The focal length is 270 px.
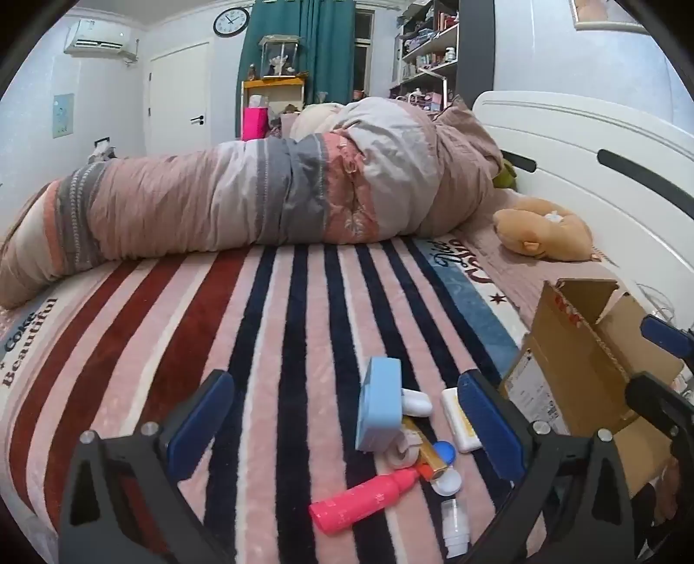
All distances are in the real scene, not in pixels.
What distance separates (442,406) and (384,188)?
0.421 metres

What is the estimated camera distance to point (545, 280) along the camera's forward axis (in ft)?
0.654

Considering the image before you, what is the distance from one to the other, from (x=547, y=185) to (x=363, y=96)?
2386 millimetres

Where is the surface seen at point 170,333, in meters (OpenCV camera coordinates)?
(-0.267, 0.061, 0.336)

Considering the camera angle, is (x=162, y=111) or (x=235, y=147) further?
(x=162, y=111)

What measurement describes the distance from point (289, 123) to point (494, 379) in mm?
2531

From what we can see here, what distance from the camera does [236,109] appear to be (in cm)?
215.0

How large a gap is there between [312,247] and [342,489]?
0.502 m

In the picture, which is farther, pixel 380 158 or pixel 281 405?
pixel 380 158

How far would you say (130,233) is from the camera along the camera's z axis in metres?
0.422

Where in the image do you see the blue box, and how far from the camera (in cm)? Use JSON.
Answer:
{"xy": [380, 404], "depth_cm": 20.4}

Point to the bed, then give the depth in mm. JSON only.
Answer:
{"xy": [260, 313], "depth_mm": 404}

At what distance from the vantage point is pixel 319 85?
6.822 ft

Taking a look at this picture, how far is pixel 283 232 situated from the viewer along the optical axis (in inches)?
21.67

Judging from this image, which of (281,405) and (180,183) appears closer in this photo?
(281,405)

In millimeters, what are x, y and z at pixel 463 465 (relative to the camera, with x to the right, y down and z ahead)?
(123, 180, 215)

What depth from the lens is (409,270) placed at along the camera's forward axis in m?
0.542

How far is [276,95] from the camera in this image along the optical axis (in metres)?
2.061

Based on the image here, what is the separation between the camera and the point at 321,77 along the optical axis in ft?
6.659
